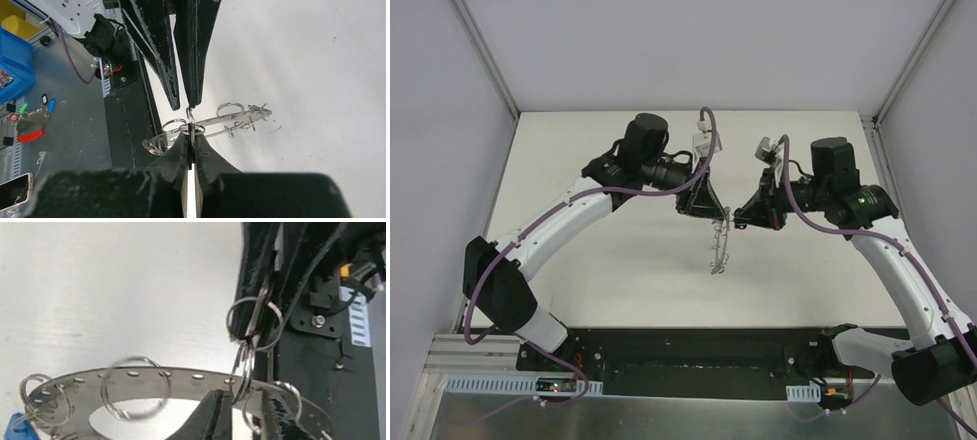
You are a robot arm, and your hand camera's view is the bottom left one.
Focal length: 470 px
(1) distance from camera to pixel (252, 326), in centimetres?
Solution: 15.1 centimetres
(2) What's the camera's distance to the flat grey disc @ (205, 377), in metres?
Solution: 0.167 metres
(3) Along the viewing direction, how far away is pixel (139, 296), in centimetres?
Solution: 45.2 centimetres
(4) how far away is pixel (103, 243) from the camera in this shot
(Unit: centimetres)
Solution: 45.8 centimetres
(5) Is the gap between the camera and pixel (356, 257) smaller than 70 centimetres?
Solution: yes
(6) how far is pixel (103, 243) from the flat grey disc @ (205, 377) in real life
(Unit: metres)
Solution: 0.319 metres
